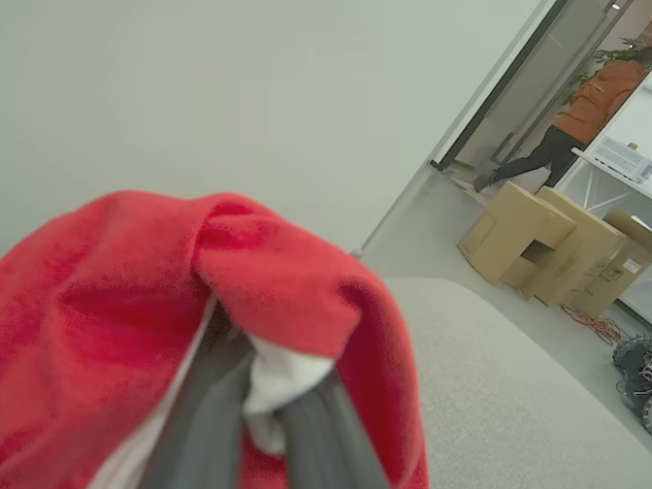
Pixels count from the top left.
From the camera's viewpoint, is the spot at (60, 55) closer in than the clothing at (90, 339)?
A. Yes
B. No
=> B. No
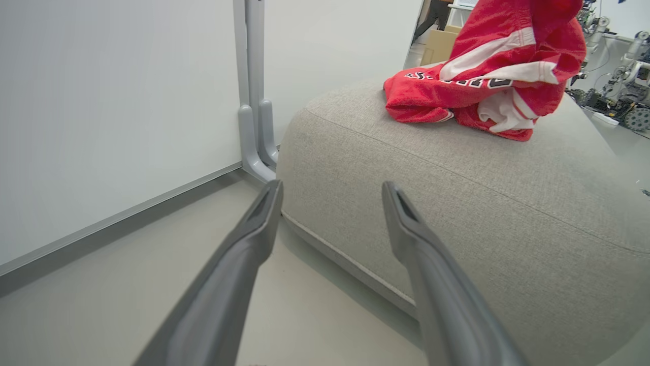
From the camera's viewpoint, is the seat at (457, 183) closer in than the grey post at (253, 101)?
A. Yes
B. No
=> A. Yes
